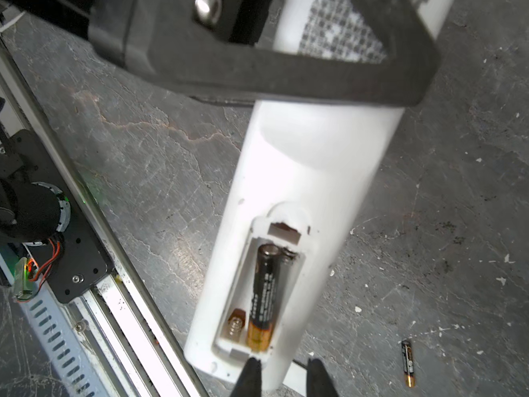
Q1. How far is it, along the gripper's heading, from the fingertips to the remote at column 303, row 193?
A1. 1.0 inches

